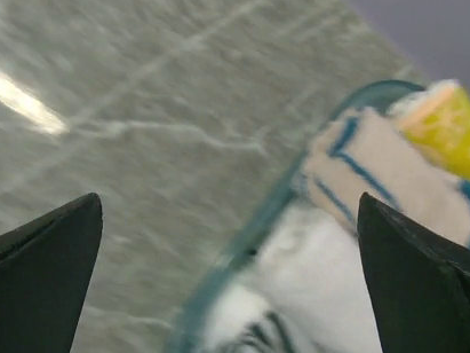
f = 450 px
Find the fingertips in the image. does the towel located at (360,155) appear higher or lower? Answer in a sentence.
The towel located at (360,155) is higher in the image.
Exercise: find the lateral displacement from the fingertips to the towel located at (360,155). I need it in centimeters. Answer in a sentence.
With respect to the gripper tips, the lateral displacement of the towel located at (360,155) is 8.7 centimeters right.
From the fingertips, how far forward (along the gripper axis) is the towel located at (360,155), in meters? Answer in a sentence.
Along where the gripper points, the separation between its tips and the towel located at (360,155) is 0.120 meters.
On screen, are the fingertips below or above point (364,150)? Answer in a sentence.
The fingertips appear below point (364,150) in the image.
